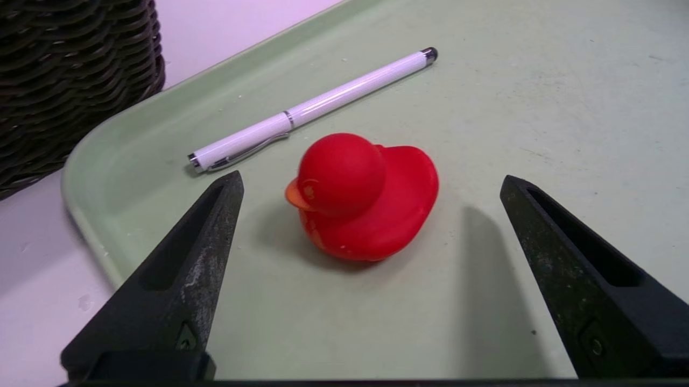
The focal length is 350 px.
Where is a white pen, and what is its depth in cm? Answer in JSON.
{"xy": [228, 151], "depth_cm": 15.1}
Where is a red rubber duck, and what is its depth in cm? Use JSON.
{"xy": [381, 195], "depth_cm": 12.4}
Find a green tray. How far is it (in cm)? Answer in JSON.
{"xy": [546, 101], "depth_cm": 17.0}
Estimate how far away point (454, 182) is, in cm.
15.3
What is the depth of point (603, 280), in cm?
7.6
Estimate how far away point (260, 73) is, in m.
0.178
